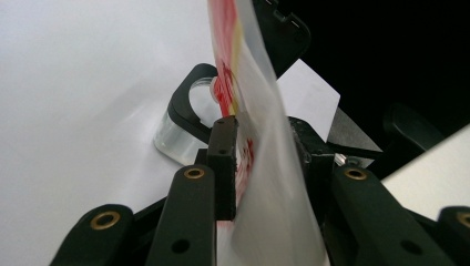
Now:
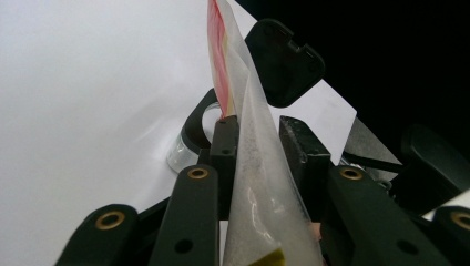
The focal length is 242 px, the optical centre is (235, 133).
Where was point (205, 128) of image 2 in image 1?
[193, 105]
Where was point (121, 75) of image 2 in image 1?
[101, 58]
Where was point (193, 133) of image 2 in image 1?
[180, 108]
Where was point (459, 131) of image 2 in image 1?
[434, 116]
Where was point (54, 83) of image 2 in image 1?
[29, 65]
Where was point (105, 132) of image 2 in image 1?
[87, 115]
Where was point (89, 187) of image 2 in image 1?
[72, 171]
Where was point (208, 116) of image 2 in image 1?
[195, 93]
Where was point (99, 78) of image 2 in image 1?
[78, 60]
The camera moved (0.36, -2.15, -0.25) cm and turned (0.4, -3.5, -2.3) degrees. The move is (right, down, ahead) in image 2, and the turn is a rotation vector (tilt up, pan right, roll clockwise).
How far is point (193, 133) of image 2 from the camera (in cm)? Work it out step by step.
Match in image 1: (180, 108)
Lens distortion: small
Corrected for the turn = (180, 108) rotated by (-0.4, 3.5, 2.3) degrees = (196, 108)
Parallax in y = 108 - 133 = -25 px
Pixels from centre = 108 - 133 = -25 px
Depth = (focal length * move down - pixels from centre * move ahead) / parallax = (242 * (-2.15) - (-25) * (-0.25)) / (-25) = (-520.3 - 6.25) / (-25) = -526.55 / (-25) = 21.1 cm
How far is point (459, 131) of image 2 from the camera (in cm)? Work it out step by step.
Match in image 1: (434, 116)
Lens distortion: small
Corrected for the turn = (434, 116) rotated by (-0.4, 3.5, 2.3) degrees = (461, 126)
Parallax in y = 126 - 131 = -5 px, too small to triangulate
Depth ~ 90.3 cm
